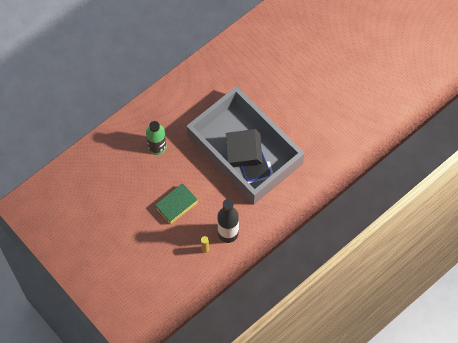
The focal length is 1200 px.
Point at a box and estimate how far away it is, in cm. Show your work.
Pixel: (244, 148)
Edges: (241, 131), (246, 165)
Apparent size = √((246 − 241)² + (165 − 131)²) = 34 px
Physical size ≈ 10.1 cm
Distance = focal length × physical size / apparent size = 1200 × 10.1 / 34 = 356.5 cm
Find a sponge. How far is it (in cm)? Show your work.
Pixel: (176, 204)
Edges: (162, 215), (190, 192)
Apparent size = √((190 − 162)² + (215 − 192)²) = 36 px
Physical size ≈ 10.8 cm
Distance = focal length × physical size / apparent size = 1200 × 10.8 / 36 = 360.0 cm
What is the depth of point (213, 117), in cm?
364.0
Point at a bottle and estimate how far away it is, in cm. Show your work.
Pixel: (227, 222)
Edges: (217, 220), (238, 220)
Apparent size = 238 − 217 = 21 px
Physical size ≈ 5.8 cm
Distance = focal length × physical size / apparent size = 1200 × 5.8 / 21 = 331.4 cm
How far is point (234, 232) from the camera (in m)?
3.44
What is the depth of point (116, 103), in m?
4.67
